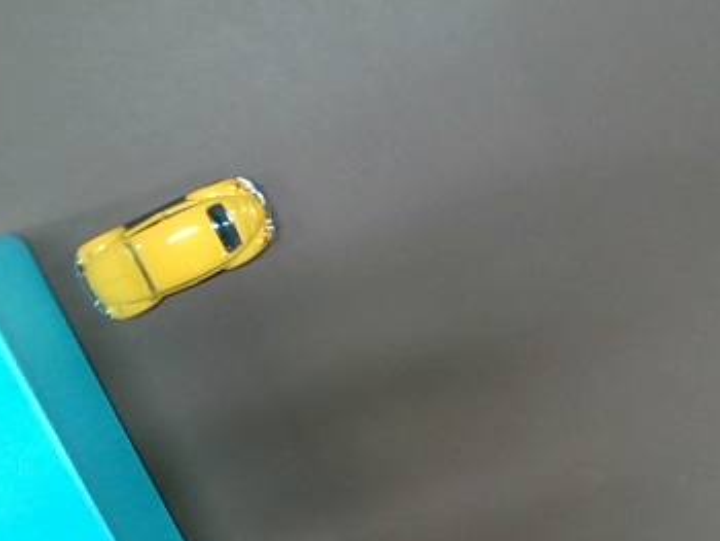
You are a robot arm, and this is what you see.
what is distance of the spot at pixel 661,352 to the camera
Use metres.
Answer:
0.47
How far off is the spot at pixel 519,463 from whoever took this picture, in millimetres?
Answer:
481
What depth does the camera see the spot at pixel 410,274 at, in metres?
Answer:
0.46
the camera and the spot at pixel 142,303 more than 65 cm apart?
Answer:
no
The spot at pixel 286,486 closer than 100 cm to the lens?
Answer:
yes
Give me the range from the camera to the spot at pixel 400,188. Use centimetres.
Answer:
45
